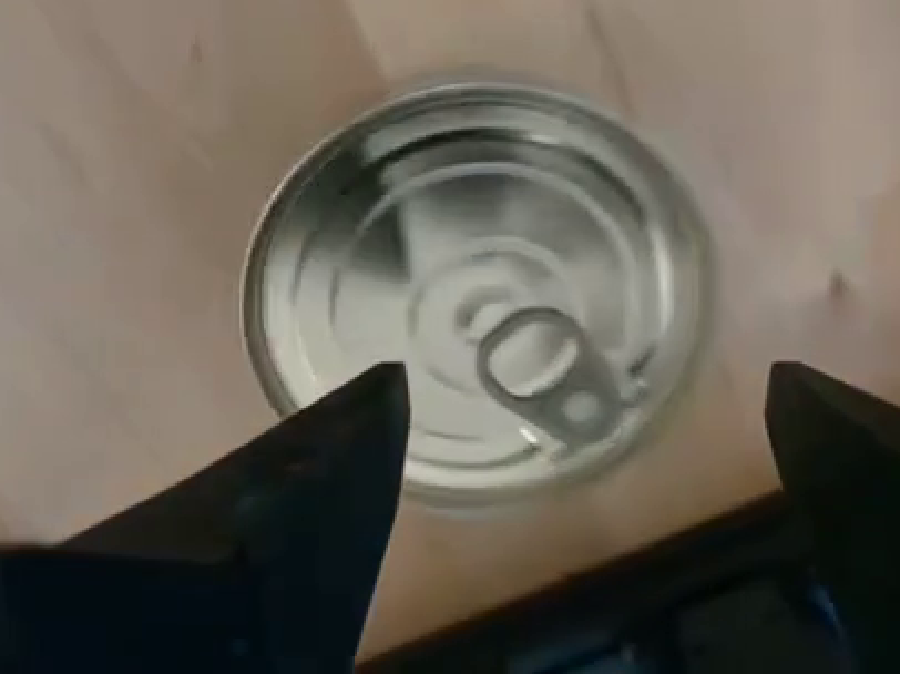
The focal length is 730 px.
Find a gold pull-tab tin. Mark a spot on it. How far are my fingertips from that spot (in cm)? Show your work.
Where the fingertips would meet: at (598, 397), depth ≈ 10.9 cm
Gold pull-tab tin: at (477, 287), depth ≈ 16.3 cm
Forward = object depth - fingertip depth = 16.3 - 10.9 = 5.4 cm
Right of the fingertips ≈ -2.2 cm
Down from the fingertips ≈ -1.6 cm
Total distance = √(forward² + right² + down²) = √(5.4² + (-2.2)² + (-1.6)²) = 6.0 cm
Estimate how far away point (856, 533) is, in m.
0.087
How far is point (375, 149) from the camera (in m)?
0.158
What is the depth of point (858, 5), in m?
0.163
